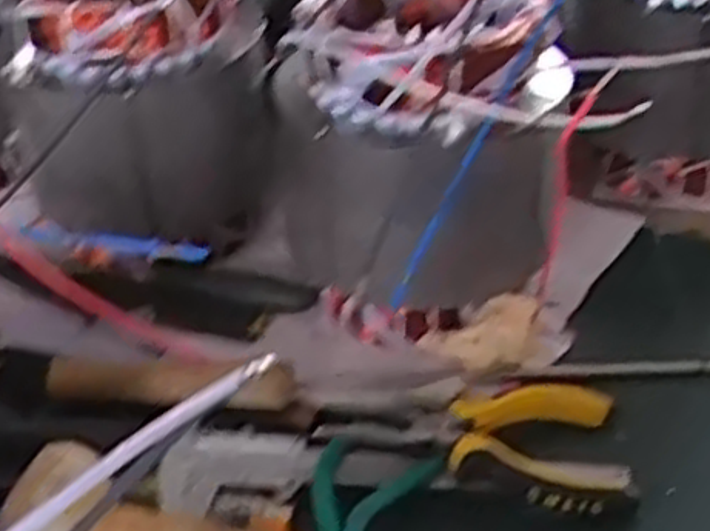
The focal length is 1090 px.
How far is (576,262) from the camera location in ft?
2.403

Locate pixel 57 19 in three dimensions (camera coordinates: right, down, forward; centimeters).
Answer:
(-16.3, -13.5, 59.7)

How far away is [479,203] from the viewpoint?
56.2 centimetres

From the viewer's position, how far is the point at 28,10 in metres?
0.602

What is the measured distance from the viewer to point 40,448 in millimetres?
517

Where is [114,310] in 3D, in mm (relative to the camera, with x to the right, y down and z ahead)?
(-142, 26, 640)

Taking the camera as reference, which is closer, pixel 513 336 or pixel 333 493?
pixel 333 493

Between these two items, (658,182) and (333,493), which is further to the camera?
(658,182)

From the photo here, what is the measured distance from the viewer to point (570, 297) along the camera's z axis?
0.748m

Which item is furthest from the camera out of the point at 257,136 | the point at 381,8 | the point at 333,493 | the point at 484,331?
the point at 257,136

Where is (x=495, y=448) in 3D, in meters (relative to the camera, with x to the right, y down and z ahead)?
(0.067, 0.088, 0.520)

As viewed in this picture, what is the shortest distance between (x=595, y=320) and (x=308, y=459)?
0.220m

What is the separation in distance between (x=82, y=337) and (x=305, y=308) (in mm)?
132

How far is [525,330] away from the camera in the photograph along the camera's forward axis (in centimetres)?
58.9

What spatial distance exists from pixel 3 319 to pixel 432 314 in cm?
25.1

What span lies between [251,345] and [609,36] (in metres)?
0.349

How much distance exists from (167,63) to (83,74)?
47mm

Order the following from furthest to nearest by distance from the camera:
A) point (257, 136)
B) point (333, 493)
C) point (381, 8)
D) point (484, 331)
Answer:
point (257, 136)
point (381, 8)
point (484, 331)
point (333, 493)

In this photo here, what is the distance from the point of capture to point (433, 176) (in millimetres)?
560

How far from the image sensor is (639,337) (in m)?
0.664

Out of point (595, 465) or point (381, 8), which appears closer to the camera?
point (595, 465)

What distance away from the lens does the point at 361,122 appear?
0.555 metres

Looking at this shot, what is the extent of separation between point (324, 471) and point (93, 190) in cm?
24.6
